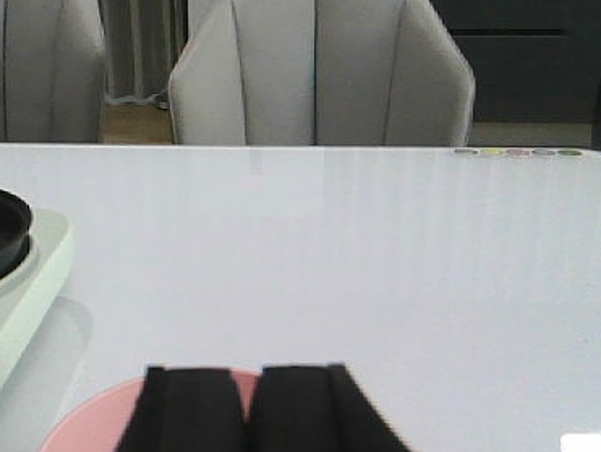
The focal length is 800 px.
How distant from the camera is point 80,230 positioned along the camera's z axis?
68.4 centimetres

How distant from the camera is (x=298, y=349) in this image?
1.691 ft

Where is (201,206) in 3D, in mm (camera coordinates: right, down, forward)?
(-93, -18, 743)

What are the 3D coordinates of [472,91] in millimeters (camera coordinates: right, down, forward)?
(259, -204, 1236)

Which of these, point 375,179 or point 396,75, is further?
point 396,75

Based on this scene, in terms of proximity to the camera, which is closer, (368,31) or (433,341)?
(433,341)

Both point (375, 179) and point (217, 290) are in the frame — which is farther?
point (375, 179)

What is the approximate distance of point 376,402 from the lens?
1.525ft

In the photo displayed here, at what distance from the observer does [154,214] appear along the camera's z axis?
0.724m

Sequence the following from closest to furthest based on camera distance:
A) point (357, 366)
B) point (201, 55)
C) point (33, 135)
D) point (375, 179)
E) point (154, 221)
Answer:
point (357, 366), point (154, 221), point (375, 179), point (201, 55), point (33, 135)

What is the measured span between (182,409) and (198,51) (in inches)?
47.31

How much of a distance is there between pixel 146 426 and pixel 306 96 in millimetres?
1277

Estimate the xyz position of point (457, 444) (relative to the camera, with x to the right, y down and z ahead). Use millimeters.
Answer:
(82, 115, 433)

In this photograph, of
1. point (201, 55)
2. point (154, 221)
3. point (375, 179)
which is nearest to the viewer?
point (154, 221)

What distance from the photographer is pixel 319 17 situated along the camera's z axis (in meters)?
1.347

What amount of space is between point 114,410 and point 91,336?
169 mm

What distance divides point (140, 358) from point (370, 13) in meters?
0.953

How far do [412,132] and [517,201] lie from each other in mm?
527

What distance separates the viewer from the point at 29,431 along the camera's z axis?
0.427m

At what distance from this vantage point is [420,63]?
1274 millimetres

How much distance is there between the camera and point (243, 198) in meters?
0.768

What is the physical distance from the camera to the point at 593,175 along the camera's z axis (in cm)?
84.8

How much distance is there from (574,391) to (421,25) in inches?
35.36
